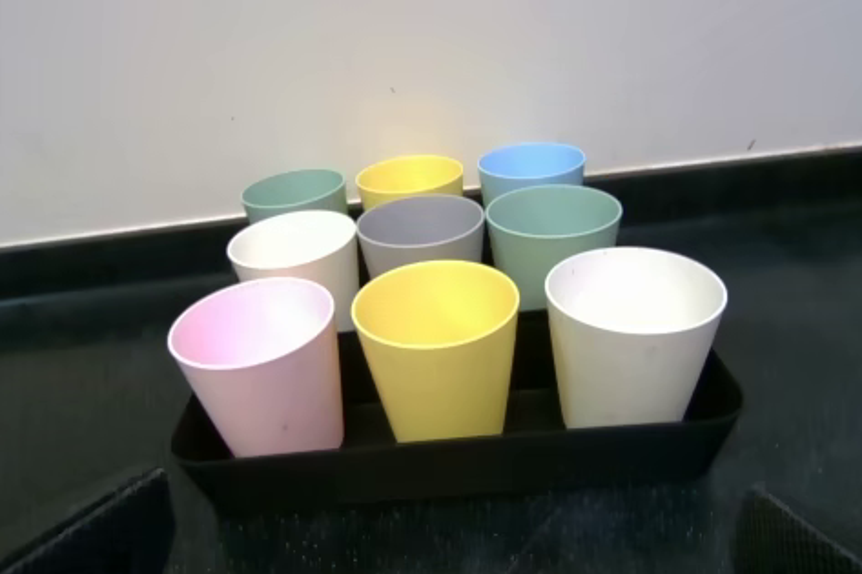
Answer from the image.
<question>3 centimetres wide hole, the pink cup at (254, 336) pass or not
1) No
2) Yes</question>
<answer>1)</answer>
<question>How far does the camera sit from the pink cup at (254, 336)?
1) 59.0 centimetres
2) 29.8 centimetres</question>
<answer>2)</answer>
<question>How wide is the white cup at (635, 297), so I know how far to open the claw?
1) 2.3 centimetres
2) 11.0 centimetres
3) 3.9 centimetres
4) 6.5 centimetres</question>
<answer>4)</answer>
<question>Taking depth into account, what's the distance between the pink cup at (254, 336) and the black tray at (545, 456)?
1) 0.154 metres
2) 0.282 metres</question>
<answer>1)</answer>
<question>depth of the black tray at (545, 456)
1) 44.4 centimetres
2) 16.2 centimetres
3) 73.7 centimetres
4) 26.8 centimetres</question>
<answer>4)</answer>
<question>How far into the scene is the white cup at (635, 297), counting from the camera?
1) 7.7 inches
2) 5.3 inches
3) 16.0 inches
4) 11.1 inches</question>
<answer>4)</answer>
